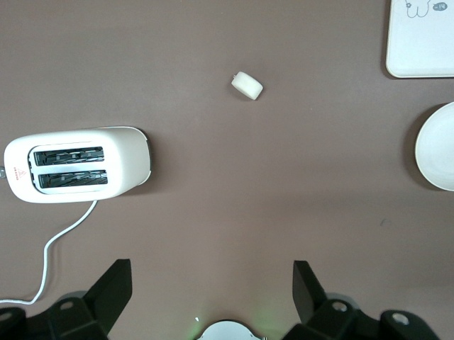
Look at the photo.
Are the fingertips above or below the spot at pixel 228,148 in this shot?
In the shot, the fingertips are below the spot at pixel 228,148.

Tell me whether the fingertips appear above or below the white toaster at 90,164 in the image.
The fingertips appear below the white toaster at 90,164 in the image.

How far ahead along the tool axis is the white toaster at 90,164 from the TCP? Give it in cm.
33.2 cm forward.

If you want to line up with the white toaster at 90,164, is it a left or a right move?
Left, judging by the image.

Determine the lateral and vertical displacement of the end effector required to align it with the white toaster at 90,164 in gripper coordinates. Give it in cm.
Go 23.9 cm left and 4.8 cm up.

